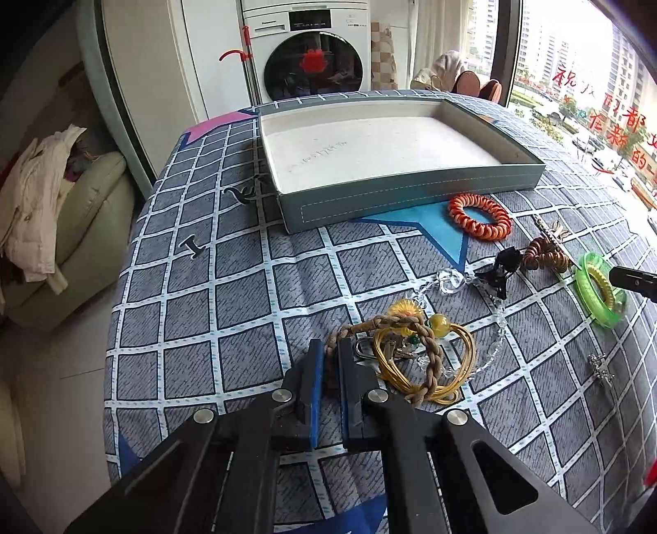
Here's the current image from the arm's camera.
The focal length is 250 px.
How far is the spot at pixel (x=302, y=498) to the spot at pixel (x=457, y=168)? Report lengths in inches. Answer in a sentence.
The distance of the spot at pixel (x=302, y=498) from the spot at pixel (x=457, y=168) is about 9.2 inches.
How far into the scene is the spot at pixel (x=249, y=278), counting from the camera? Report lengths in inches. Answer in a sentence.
The photo places the spot at pixel (x=249, y=278) at a depth of 6.3 inches.
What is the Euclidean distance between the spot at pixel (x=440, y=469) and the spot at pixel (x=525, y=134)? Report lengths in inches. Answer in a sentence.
Measured in 3D, the distance from the spot at pixel (x=440, y=469) to the spot at pixel (x=525, y=134) is 22.2 inches.
